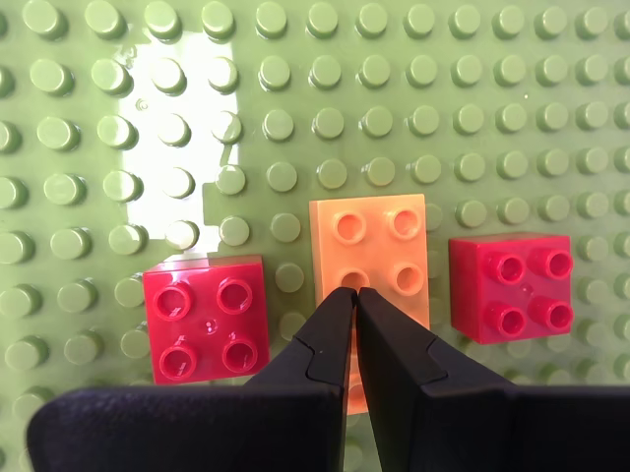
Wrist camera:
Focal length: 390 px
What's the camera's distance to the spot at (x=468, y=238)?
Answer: It's about 121 mm away.
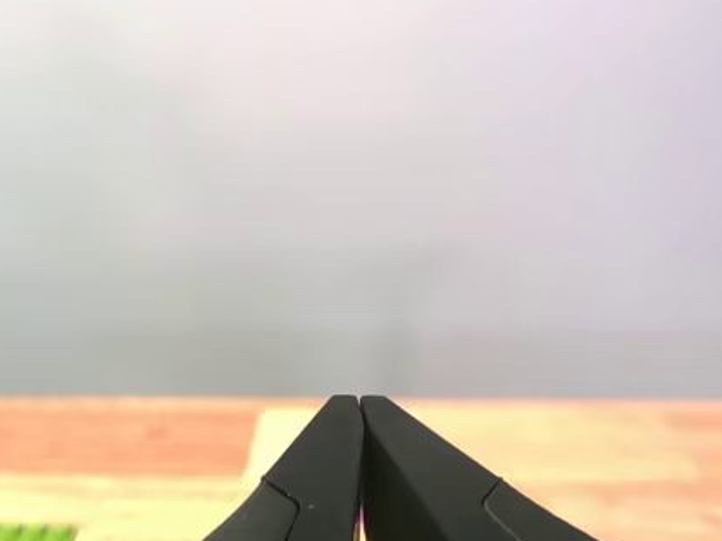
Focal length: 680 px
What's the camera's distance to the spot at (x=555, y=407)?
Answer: It's about 518 mm away.
